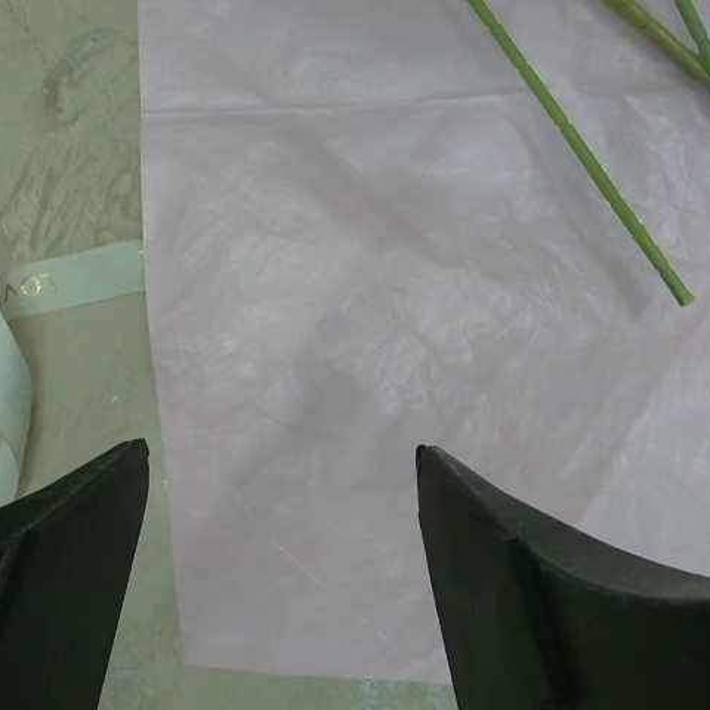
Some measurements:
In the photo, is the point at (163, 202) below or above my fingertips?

above

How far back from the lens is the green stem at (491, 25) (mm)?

254mm

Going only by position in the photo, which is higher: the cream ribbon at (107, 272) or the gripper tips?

the cream ribbon at (107, 272)

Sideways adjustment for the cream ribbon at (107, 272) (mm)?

left 90mm

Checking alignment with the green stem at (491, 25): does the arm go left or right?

right

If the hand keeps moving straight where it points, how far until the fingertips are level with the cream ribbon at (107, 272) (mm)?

137mm

